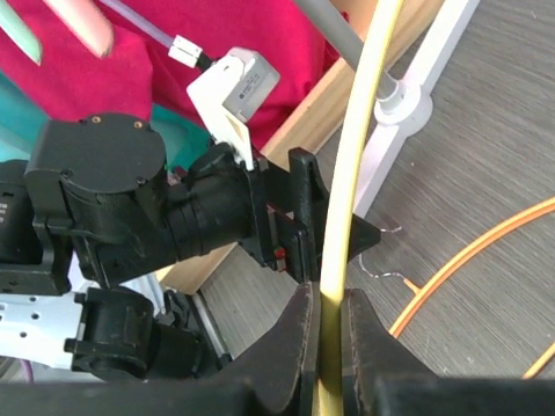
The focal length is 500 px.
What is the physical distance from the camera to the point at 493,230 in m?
0.40

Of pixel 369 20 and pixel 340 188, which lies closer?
pixel 340 188

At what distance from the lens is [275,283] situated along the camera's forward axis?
21.99 inches

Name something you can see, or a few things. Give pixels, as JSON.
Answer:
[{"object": "yellow bar", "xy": [365, 126]}]

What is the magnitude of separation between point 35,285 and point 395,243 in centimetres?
29.9

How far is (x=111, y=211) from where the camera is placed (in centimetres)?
29.4

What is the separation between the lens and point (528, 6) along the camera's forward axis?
0.48m

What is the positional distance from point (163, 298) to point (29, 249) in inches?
12.63

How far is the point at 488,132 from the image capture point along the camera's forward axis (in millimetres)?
452

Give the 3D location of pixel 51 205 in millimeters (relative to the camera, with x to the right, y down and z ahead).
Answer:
(-128, -1, 306)

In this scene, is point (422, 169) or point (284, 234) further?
point (422, 169)

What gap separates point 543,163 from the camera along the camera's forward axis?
0.40 m

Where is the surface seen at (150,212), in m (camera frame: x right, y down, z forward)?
(-0.074, 0.003, 0.310)

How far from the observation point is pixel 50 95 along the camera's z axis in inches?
17.07

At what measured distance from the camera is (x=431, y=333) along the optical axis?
0.41m

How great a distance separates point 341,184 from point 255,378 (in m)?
0.06

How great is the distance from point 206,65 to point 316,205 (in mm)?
122

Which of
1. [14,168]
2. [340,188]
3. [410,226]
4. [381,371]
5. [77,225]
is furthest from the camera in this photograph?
[410,226]
